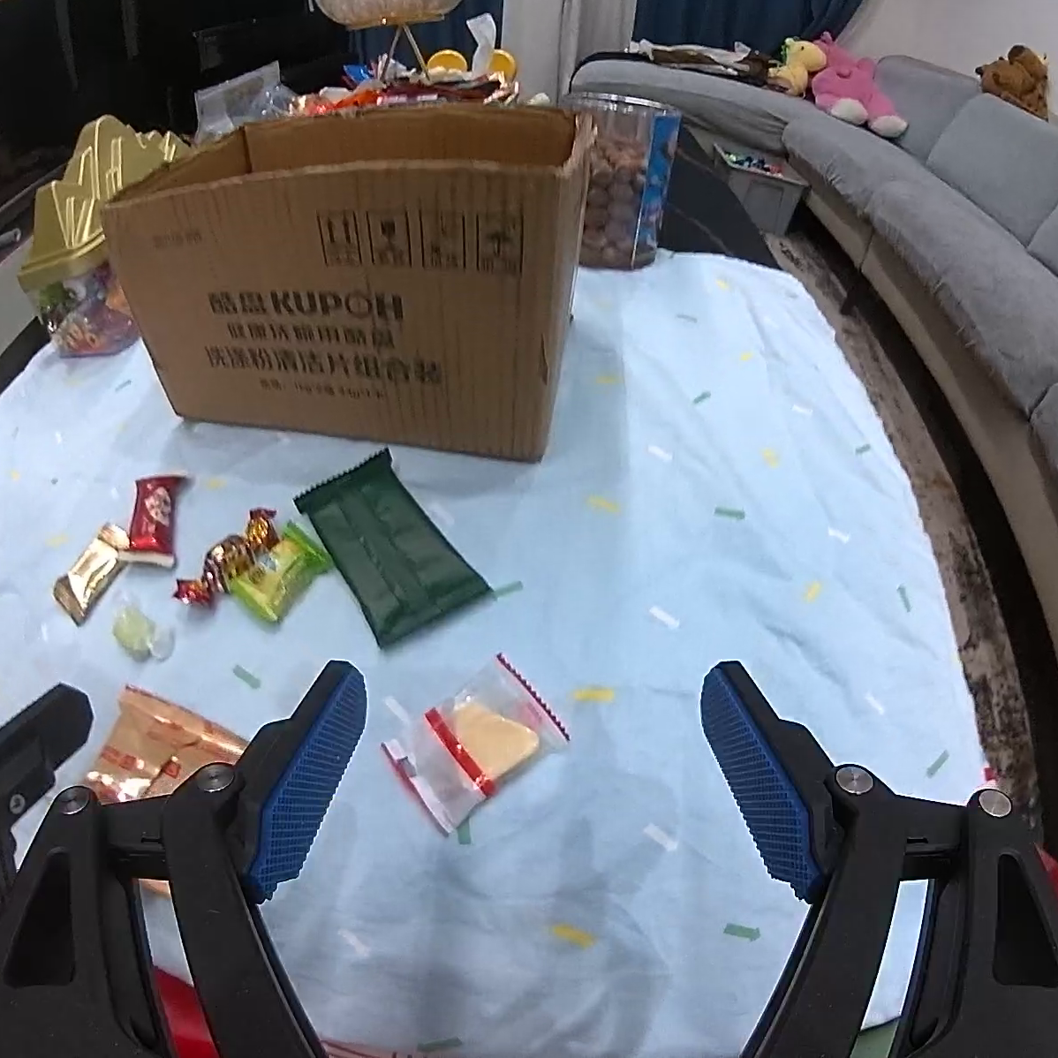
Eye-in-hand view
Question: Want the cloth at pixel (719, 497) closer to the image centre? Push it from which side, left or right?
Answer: right

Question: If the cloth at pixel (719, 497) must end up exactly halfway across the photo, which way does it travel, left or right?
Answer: left

